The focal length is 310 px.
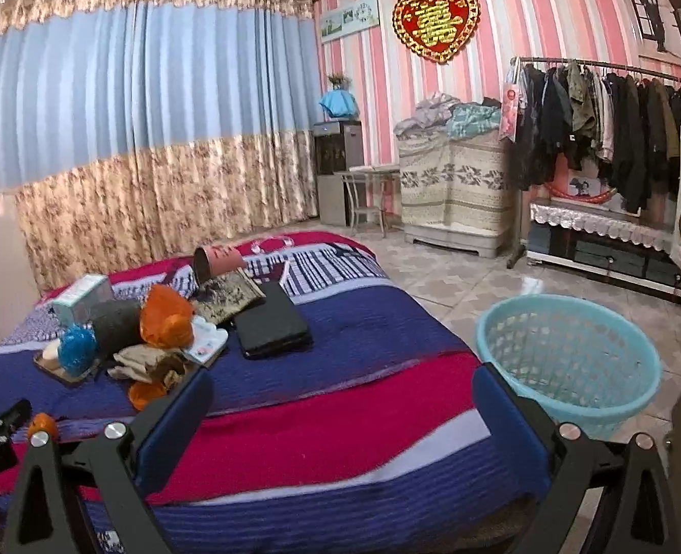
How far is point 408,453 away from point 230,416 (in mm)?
145

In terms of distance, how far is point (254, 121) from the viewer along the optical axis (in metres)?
2.539

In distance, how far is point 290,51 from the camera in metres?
2.538

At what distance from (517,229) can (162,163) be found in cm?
273.2

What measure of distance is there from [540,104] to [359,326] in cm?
177.6

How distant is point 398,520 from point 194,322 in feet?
1.048

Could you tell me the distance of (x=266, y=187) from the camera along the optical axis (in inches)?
111.07

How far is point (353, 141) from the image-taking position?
2.758 meters

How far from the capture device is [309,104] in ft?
9.400

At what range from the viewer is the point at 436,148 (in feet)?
6.178

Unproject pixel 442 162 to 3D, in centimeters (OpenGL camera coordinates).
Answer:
(67.1, 75.3, -189.4)

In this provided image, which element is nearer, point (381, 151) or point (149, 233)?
point (149, 233)

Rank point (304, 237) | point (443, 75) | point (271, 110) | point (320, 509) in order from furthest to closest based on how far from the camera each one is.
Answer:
point (271, 110)
point (443, 75)
point (304, 237)
point (320, 509)

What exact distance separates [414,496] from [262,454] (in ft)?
0.369

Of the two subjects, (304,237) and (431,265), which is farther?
(431,265)

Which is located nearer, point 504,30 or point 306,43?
point 504,30

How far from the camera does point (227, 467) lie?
7.36 inches

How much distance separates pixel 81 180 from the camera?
1.625 meters

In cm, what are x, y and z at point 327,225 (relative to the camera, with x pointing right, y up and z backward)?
(-12.3, 49.7, -301.1)

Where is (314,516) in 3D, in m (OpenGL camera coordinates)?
(-0.017, -0.151, -0.155)

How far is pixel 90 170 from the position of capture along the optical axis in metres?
1.664

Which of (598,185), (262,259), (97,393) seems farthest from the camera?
(598,185)

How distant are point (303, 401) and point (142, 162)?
2464 mm
